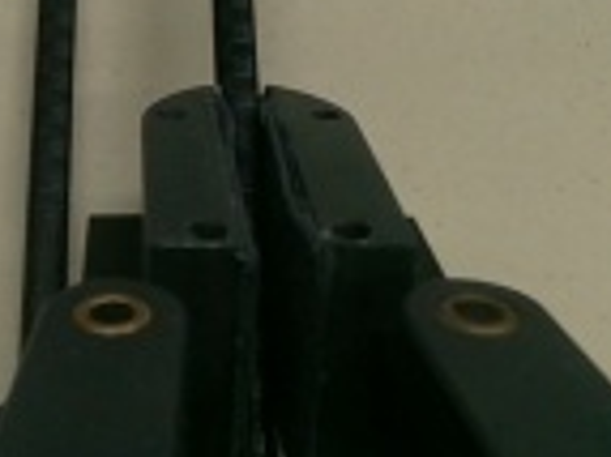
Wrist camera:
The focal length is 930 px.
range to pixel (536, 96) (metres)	0.143
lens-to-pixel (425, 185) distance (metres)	0.132
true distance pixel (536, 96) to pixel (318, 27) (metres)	0.034
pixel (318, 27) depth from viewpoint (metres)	0.138
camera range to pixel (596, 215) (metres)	0.138
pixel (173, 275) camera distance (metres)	0.075
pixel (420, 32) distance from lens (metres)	0.142
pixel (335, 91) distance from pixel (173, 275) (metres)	0.066
